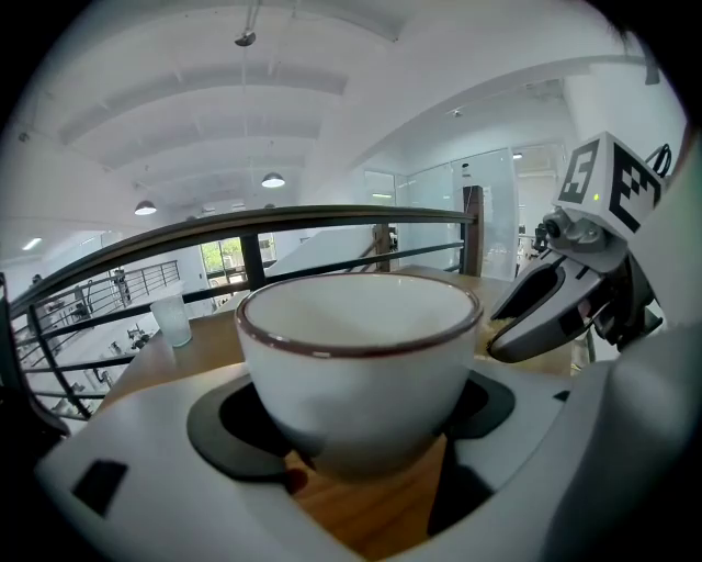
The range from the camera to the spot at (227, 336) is 29.2 centimeters.
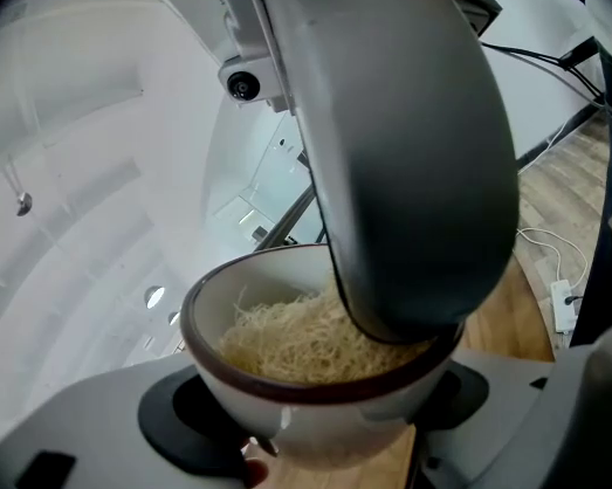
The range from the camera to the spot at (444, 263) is 3.2 centimeters.
